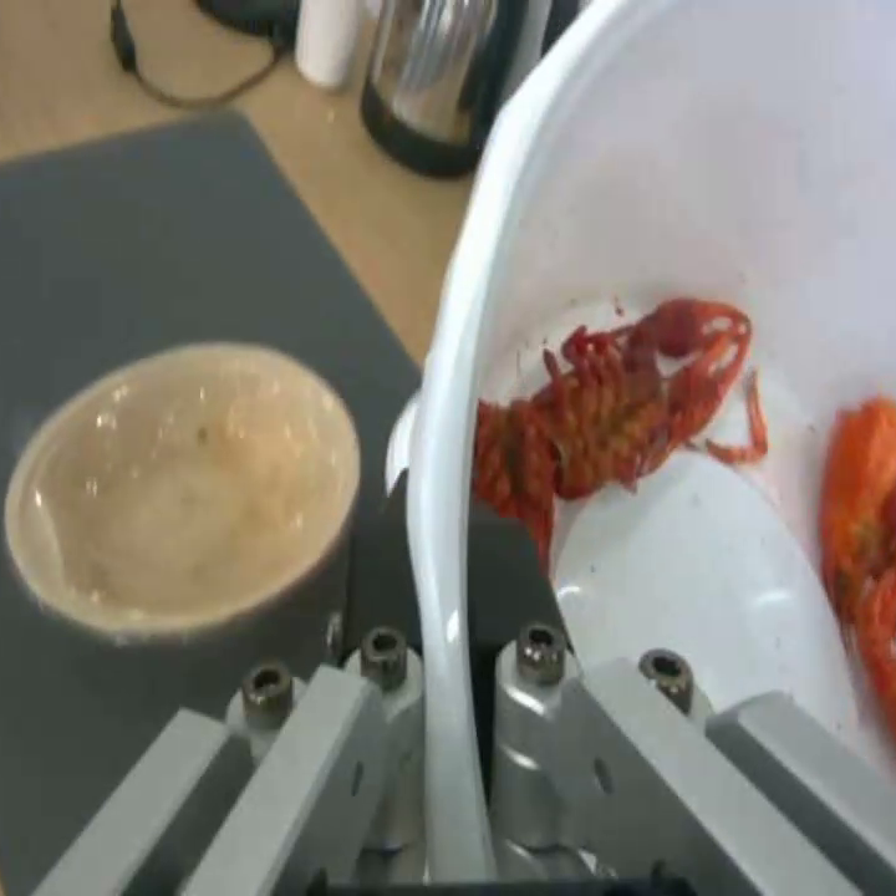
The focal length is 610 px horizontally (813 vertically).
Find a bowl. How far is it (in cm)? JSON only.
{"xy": [187, 489], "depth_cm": 42.3}
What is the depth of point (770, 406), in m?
0.210
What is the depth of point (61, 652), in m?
0.367
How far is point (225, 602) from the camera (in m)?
0.349
